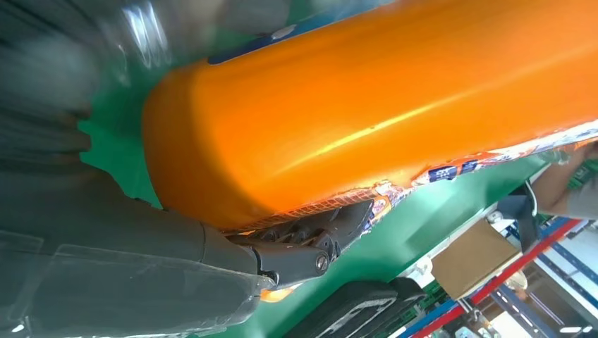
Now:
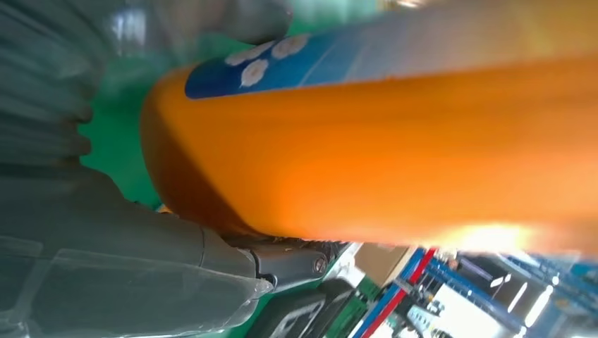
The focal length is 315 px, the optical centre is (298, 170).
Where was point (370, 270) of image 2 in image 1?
[445, 280]
